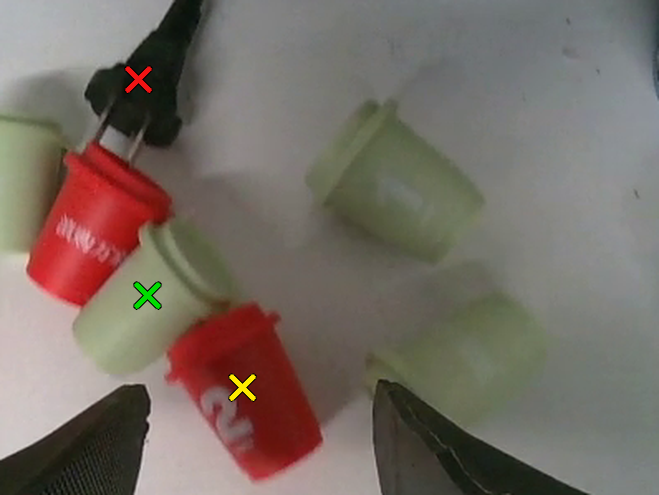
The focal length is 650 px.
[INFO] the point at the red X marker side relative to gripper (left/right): left
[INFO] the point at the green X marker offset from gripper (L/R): 2.5 cm left
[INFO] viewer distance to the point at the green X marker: 17.9 cm
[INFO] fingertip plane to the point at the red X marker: 10.1 cm
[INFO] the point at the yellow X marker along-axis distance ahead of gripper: 1.5 cm
